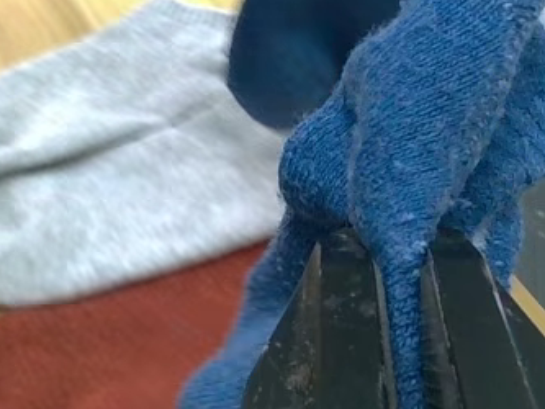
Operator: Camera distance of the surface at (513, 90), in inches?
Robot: 4.0 inches.
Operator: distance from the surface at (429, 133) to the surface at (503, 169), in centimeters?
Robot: My estimate is 2.3 centimeters.
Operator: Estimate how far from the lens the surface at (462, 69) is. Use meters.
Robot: Depth: 0.086 meters.
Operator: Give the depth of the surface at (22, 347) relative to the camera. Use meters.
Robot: Roughly 0.258 meters.
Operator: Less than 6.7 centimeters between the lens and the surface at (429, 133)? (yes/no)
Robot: No.
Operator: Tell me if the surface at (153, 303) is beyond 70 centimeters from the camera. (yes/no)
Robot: No.
